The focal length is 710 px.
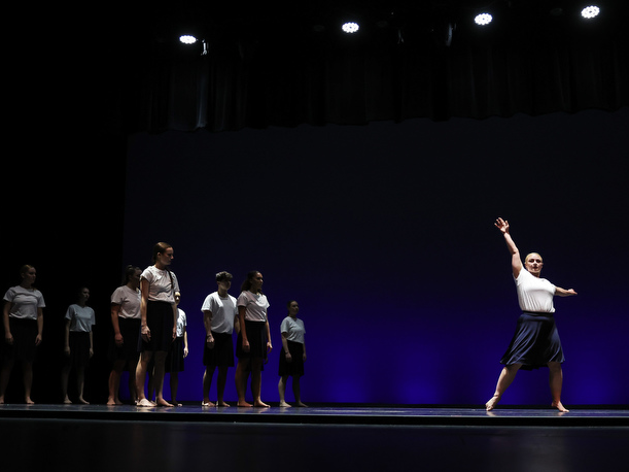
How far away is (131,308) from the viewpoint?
684cm

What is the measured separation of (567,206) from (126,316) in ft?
17.8

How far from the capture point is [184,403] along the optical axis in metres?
8.76

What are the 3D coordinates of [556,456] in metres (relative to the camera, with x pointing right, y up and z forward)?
(0.91, -0.83, 2.71)

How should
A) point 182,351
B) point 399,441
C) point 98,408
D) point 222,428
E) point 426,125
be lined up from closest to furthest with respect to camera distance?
point 399,441 < point 222,428 < point 98,408 < point 182,351 < point 426,125

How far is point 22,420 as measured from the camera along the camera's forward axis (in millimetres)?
5019

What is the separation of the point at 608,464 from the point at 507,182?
6.83 m

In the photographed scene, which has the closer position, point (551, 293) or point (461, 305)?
point (551, 293)

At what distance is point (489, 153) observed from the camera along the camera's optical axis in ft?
29.9

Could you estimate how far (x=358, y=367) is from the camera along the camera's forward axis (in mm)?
8895

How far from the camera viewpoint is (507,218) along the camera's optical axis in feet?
29.2

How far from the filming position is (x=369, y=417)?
504cm

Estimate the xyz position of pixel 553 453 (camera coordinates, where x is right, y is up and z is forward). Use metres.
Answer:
(0.92, -0.84, 2.79)

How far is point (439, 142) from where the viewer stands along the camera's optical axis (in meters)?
9.24

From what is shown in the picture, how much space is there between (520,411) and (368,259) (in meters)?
3.36

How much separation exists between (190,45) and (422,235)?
12.0ft

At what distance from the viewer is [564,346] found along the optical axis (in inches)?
335

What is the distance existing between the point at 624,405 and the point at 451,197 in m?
3.11

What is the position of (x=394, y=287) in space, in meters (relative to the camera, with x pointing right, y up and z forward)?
(1.01, -0.64, 9.00)

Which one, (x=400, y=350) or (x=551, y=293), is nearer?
(x=551, y=293)

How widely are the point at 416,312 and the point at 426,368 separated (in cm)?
69

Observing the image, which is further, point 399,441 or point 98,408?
point 98,408

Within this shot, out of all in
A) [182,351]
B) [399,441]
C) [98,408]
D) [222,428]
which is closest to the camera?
[399,441]
